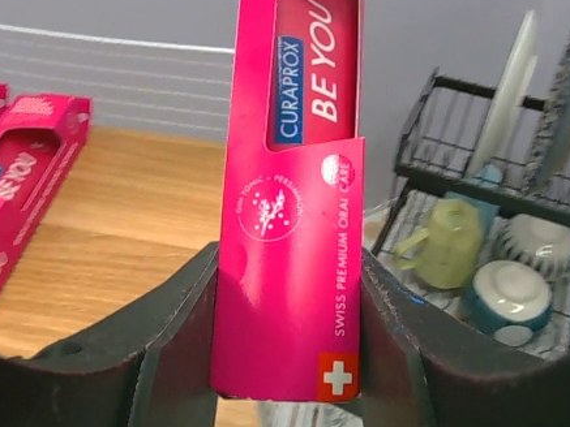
Tell me the distance from the viewpoint to the wooden top board at <120, 214>. Report lengths in centimetres. A rough figure will do. Reply in plain English.
Its depth is about 30cm.

Tell me the distance from the viewpoint to the box at <296, 150>. Report lengths in centimetres. A rough figure will do. Reply in plain English.
Its depth is about 12cm.

Tell me the distance from the viewpoint to the spot at pixel <359, 155>. Report lengths in centimetres. A rough figure will do. Reply in plain English.
Its depth is about 12cm.

Tell me the distance from the viewpoint to the spot at pixel <219, 319>. Report lengths in centimetres. A rough figure will do. Reply in plain English.
Its depth is about 12cm.

Tell me the distance from the viewpoint to the spot at pixel <431, 151>. Report lengths in centimetres. A rough figure will do. Reply in plain English.
Its depth is about 78cm.

Tell me the distance from the viewpoint to the spot at pixel <334, 297>. Report lengths in centimetres. A rough figure will do. Reply in plain English.
Its depth is about 12cm.

How far away does the spot at pixel <324, 257> sit from the point where this was shot, in centimetres? A rough figure will do. Reply in plain English.
The camera is 12cm from the spot at pixel <324, 257>.

